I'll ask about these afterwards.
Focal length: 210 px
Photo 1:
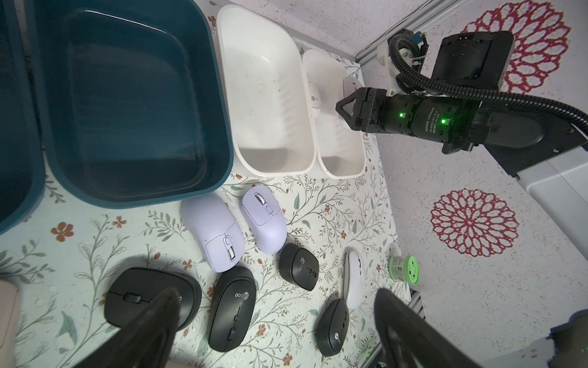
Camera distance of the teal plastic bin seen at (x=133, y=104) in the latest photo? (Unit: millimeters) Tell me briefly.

Roughly 266 mm from the viewpoint.

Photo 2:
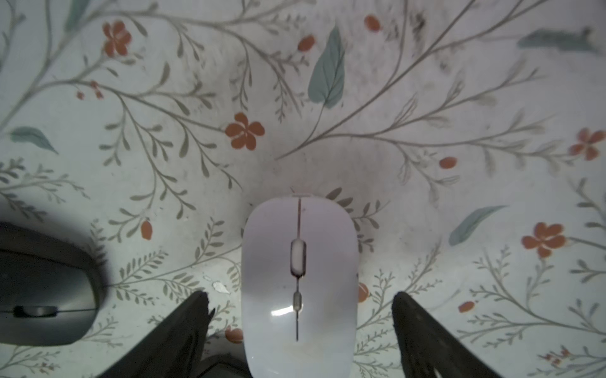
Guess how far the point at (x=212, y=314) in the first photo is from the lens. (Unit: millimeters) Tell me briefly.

Depth: 267 mm.

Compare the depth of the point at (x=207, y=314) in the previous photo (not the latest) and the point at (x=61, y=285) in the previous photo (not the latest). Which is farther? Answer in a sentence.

The more distant is the point at (x=207, y=314) in the previous photo (not the latest).

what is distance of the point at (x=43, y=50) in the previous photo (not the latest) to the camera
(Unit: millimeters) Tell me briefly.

Estimated at 182 mm.

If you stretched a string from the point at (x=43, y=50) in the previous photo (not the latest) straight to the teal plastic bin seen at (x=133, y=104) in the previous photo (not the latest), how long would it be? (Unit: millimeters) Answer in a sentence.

I'd say 88 mm.

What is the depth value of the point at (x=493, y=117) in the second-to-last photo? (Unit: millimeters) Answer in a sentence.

That's 234 mm.

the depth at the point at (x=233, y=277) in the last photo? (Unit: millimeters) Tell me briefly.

Around 129 mm.

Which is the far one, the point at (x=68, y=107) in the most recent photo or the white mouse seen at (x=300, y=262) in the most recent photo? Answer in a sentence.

The point at (x=68, y=107) in the most recent photo sits farther back.

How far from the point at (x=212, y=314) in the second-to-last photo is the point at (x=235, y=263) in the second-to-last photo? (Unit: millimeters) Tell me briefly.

approx 64 mm

